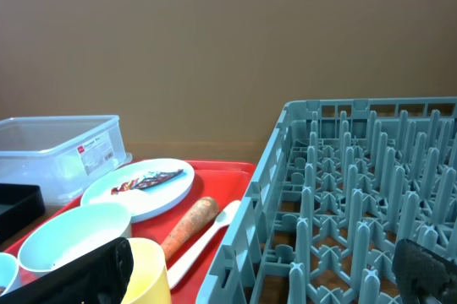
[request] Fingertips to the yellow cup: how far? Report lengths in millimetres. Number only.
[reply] 155
